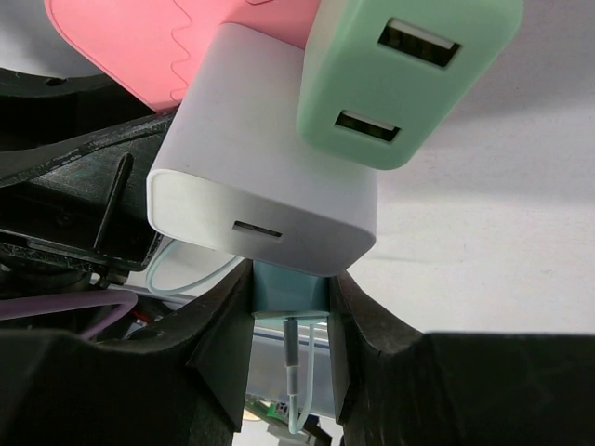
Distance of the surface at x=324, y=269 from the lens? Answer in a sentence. Relative to the camera, the surface at x=324, y=269 sits at a depth of 10.6 cm.
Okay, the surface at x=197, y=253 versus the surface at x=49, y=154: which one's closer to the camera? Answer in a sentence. Between the surface at x=197, y=253 and the surface at x=49, y=154, the lens is nearest to the surface at x=49, y=154.
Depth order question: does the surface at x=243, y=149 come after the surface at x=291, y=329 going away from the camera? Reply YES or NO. NO
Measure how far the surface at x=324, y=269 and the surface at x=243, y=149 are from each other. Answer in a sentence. Measured point to point, the surface at x=324, y=269 and the surface at x=243, y=149 are 4.2 cm apart.
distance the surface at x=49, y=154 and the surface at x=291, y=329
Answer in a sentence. The surface at x=49, y=154 and the surface at x=291, y=329 sit about 11.1 cm from each other.
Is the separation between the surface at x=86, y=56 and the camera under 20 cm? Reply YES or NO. YES
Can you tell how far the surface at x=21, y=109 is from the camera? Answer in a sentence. From the lens, the surface at x=21, y=109 is about 16.5 cm away.
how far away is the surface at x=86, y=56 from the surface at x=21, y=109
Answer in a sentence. The 3D distance between the surface at x=21, y=109 and the surface at x=86, y=56 comes to 7.2 cm.
